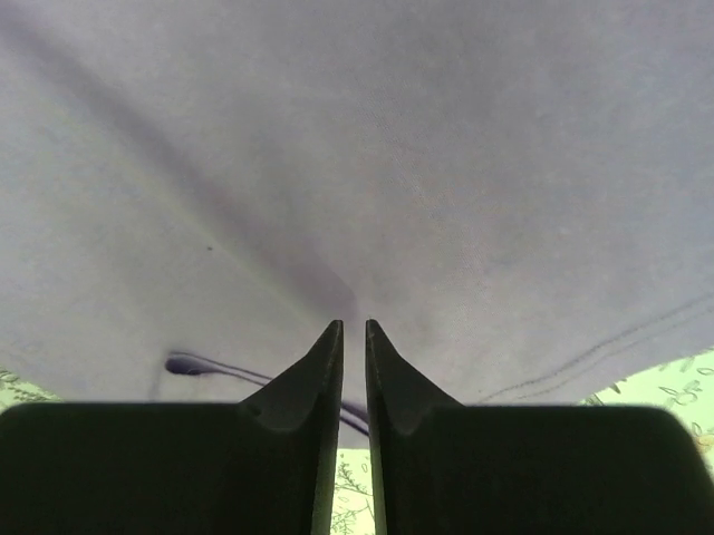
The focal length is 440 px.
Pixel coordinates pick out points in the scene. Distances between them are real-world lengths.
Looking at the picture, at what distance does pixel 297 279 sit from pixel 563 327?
0.103 meters

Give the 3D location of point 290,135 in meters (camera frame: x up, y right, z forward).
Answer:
(0.040, -0.019, 0.128)

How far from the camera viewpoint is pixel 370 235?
0.482 ft

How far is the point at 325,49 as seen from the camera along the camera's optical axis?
0.113 meters

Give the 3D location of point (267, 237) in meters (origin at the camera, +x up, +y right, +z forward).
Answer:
(0.012, -0.031, 0.150)

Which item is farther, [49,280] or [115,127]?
[49,280]

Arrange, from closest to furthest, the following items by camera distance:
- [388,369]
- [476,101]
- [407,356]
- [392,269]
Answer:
[388,369] → [476,101] → [392,269] → [407,356]

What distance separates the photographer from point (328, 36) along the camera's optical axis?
111 mm

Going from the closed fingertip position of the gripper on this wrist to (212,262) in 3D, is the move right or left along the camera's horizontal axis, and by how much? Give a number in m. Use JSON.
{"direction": "left", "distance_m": 0.051}

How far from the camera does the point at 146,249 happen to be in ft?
0.509

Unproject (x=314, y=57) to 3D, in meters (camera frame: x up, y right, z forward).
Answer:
(0.057, -0.011, 0.115)

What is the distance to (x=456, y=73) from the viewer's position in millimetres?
115

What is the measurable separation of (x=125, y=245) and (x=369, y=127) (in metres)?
0.097

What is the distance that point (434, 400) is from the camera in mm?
81

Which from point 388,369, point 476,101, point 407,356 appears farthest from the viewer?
point 407,356

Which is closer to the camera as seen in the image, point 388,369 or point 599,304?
point 388,369

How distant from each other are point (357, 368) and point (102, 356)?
113 mm

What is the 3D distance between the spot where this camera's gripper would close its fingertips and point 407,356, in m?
0.041

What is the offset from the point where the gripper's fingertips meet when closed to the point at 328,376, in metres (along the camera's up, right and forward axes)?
(-0.004, -0.005, -0.051)

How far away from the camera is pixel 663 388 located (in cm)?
18.5

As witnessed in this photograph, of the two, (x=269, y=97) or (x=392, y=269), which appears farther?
(x=392, y=269)

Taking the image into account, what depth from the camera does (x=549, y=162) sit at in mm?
128

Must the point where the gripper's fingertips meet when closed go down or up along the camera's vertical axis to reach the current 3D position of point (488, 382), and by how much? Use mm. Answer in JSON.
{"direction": "down", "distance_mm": 28}

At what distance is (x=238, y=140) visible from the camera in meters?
0.129

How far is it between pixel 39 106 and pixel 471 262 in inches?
5.57

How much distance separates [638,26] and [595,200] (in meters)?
0.048

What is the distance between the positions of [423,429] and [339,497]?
249 millimetres
